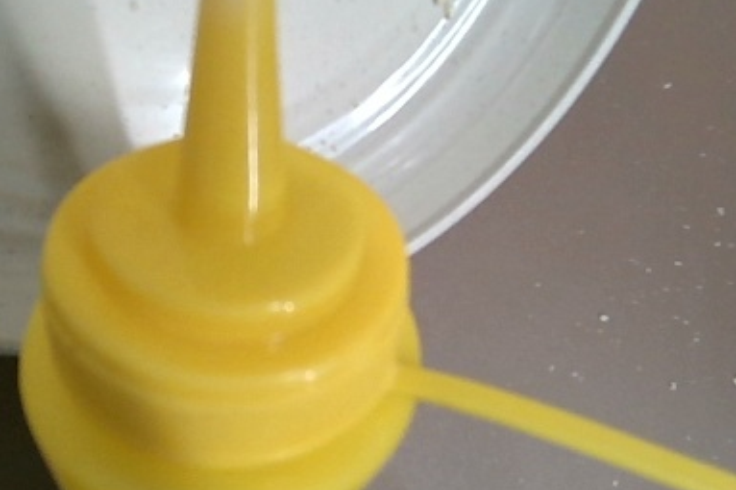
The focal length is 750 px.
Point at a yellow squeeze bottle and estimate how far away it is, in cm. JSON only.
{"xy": [221, 333], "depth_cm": 8.9}
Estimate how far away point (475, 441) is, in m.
0.237
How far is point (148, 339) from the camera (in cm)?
8.8
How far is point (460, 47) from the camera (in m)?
0.156
